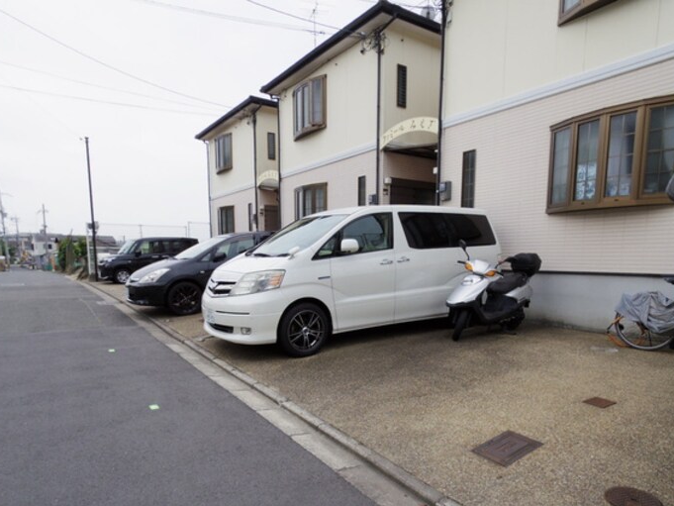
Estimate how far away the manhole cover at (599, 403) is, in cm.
413.3
